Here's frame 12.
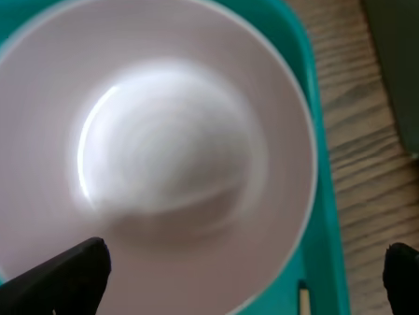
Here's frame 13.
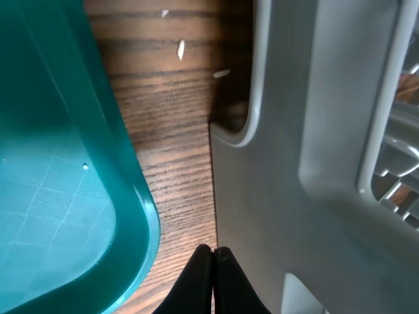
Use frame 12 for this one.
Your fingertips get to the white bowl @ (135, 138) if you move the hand 5.4 centimeters to the left, 1.1 centimeters up and 6.4 centimeters forward.
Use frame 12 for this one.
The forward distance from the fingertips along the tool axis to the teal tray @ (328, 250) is 3.4 centimeters.
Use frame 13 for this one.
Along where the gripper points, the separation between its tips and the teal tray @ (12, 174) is 1.5 centimeters.
